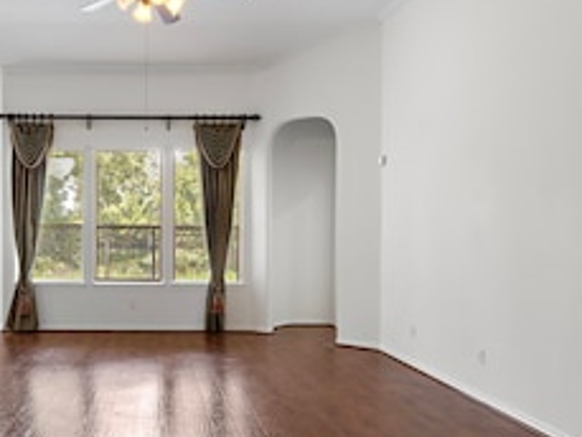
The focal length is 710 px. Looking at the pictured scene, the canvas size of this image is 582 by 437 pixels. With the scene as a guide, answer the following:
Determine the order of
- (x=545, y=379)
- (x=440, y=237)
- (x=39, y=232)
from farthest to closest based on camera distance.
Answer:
1. (x=39, y=232)
2. (x=440, y=237)
3. (x=545, y=379)

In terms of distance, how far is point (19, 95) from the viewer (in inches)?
328

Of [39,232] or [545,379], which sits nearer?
[545,379]

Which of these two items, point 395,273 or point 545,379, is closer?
point 545,379

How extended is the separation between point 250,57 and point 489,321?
4.59 m

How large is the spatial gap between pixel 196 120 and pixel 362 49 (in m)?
2.16

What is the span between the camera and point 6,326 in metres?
8.21

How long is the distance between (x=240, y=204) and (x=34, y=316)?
114 inches

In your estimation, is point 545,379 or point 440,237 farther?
point 440,237

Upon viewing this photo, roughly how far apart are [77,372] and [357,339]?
305cm

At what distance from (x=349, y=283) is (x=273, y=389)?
236 cm

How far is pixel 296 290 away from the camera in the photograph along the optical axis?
937 centimetres

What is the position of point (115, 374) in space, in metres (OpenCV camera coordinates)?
(-1.54, 1.36, 5.97)

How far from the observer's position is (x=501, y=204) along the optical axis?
503cm

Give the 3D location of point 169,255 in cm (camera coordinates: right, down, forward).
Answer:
(-156, 46, 873)

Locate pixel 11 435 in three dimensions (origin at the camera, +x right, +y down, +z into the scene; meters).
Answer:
(-1.70, 1.32, 4.04)

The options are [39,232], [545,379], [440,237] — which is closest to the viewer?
[545,379]

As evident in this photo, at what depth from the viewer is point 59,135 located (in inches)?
333

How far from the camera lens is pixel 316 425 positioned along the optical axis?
15.2 feet

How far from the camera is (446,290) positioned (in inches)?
234

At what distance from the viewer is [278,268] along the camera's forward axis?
9.22m

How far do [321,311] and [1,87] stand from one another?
4963mm

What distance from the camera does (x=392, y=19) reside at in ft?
23.6
